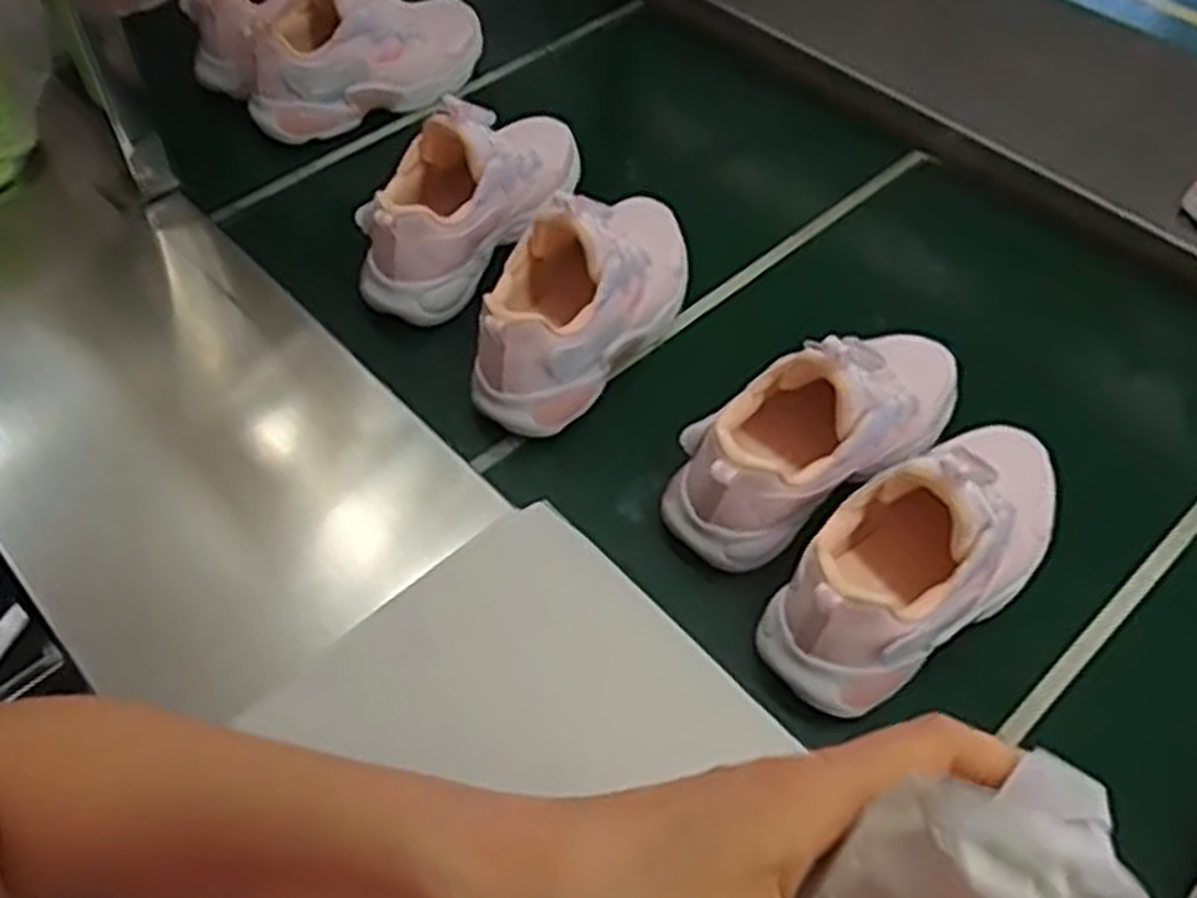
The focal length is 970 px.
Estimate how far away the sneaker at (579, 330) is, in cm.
63.8
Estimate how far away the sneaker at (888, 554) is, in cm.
50.9
